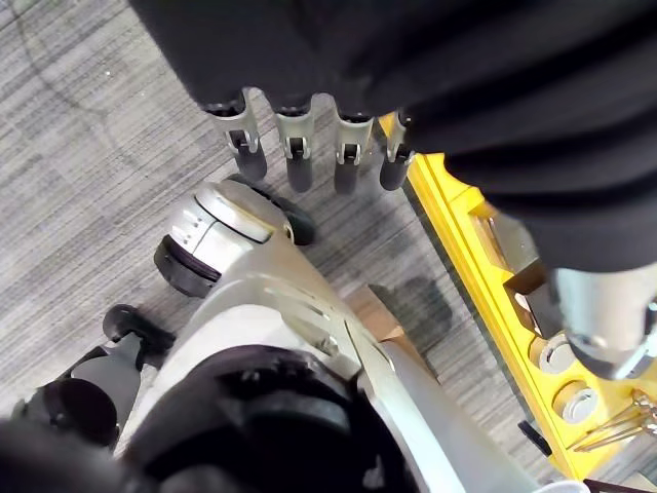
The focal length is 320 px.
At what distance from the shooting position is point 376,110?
0.077 metres

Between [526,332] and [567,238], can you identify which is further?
[526,332]

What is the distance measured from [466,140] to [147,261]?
23.91 inches

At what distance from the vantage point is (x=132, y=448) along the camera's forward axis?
95 mm

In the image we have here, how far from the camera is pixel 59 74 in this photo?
47.0cm

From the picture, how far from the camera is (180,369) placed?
139 mm

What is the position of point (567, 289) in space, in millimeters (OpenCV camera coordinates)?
(88, 9, 122)

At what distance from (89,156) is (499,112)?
0.623 m

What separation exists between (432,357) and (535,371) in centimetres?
24.0

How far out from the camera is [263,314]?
0.490 ft

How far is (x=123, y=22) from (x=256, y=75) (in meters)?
0.580

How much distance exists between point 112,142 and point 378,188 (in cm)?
44.7

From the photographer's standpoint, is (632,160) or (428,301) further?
(428,301)

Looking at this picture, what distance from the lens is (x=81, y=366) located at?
0.443m

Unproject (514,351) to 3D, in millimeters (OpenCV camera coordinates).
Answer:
(294, 143, 526)

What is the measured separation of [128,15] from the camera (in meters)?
0.469

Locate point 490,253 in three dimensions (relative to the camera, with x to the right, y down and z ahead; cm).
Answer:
(21.4, -1.6, 44.2)

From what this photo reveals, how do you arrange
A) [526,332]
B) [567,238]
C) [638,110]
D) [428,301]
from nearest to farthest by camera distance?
[638,110] → [567,238] → [526,332] → [428,301]

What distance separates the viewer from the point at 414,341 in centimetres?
72.6

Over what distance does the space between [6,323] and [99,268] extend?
0.179m

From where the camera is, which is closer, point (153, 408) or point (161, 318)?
point (153, 408)

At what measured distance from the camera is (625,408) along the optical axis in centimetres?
61.0

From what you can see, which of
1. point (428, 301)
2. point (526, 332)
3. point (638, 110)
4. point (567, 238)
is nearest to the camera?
point (638, 110)
